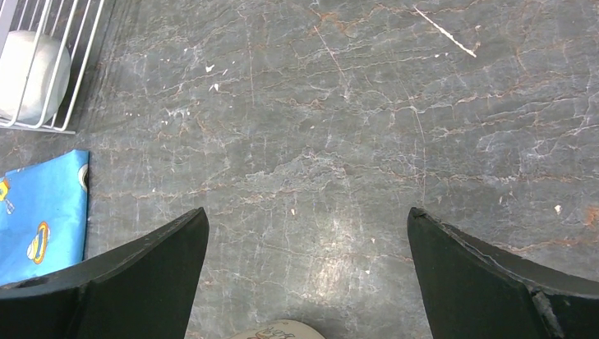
Which is the more distant of the white bowl at pixel <25, 76> and the folded blue cloth at pixel <29, 216>? It's the folded blue cloth.
Looking at this photo, is the spot at <513, 152> or the spot at <323, 76> farther from where the picture was taken? the spot at <323, 76>
Estimate the distance from the camera to the spot at <499, 253>. Report lengths in m. A rough figure will do. It's about 0.09 meters away.
How far into the scene is the spot at <299, 38>, counting from the camera, in m? A rough figure will do. Roughly 0.33 meters from the viewpoint.
Is the spot at <429, 281> nearer than 0.05 meters to the camera or not? (yes/no) No
Check: the spot at <543, 25> nearer than 0.2 meters to camera? (yes/no) No
